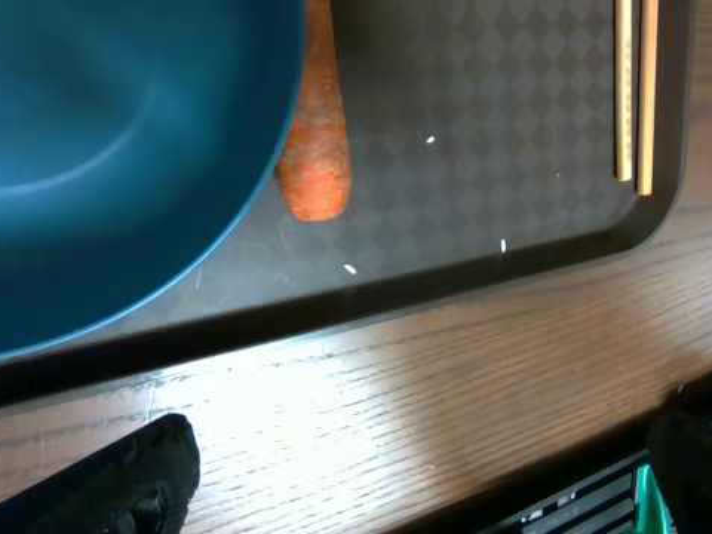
How far forward of the tool tip is the large dark blue bowl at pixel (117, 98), along the tool axis? (in inches) Tell me briefly. Approx. 4.2 inches.
Compute the lateral displacement of the carrot from the center of the fingertips. (in inches) Tell me briefly. From here, 1.5 inches to the left.
In the gripper's camera frame: up or down to point at the large dark blue bowl? Answer in a sentence. The gripper should go up.
Determine the left-right offset of the large dark blue bowl from the fingertips. (in inches) Tell me briefly. 4.2 inches to the left, more or less.
